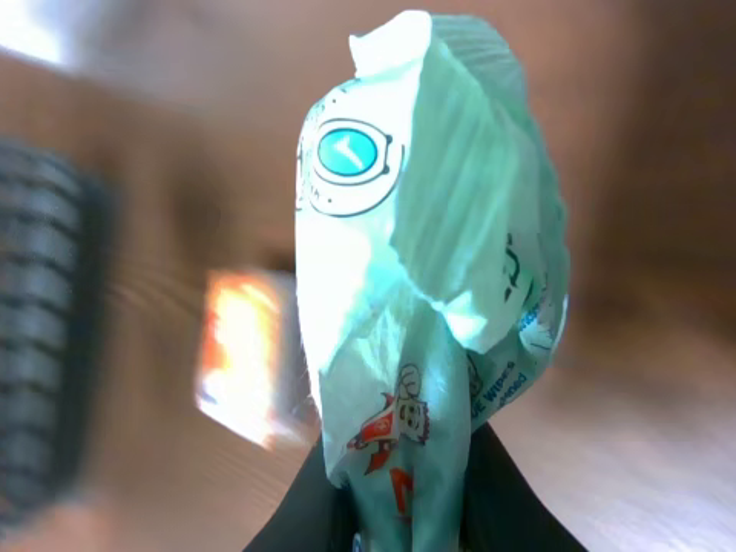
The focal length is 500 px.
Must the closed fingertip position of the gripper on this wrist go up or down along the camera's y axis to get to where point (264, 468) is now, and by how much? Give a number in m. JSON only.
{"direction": "down", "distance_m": 0.067}

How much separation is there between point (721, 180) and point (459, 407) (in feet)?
0.35

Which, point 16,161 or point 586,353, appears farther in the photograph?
point 16,161

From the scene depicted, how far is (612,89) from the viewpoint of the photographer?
0.15 metres

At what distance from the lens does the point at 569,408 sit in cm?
14.8

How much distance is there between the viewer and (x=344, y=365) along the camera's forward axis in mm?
68

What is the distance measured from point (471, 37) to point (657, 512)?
12.8 cm

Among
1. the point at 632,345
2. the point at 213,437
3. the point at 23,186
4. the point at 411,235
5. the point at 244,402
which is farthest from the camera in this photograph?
the point at 23,186

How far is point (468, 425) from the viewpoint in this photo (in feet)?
0.23

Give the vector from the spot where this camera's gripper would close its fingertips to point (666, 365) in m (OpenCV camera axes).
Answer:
(0.076, -0.010, 0.035)

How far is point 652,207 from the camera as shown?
136 mm

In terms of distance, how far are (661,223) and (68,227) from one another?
48.3 centimetres

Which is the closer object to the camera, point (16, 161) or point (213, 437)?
point (213, 437)

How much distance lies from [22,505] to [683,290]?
534 mm

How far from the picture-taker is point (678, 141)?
0.433 feet

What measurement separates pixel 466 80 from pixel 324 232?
30mm

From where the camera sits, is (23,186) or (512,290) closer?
(512,290)

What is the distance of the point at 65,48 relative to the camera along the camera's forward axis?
73.0 centimetres

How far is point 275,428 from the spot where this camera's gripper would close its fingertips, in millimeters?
153

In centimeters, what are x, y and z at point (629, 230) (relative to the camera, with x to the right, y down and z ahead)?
(7.6, -1.3, 14.0)

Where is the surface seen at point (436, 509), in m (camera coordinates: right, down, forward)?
(0.008, 0.029, 0.061)

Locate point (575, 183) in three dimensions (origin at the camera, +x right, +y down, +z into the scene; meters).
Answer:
(0.066, -0.029, 0.153)

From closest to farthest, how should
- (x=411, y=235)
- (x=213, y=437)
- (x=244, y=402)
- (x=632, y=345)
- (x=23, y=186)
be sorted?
(x=411, y=235) → (x=632, y=345) → (x=244, y=402) → (x=213, y=437) → (x=23, y=186)

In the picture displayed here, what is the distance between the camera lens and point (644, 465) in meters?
0.13

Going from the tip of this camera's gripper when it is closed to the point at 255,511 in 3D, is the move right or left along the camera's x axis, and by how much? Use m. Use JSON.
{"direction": "left", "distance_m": 0.064}

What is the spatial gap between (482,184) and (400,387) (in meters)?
0.03

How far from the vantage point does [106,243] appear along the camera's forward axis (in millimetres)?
491
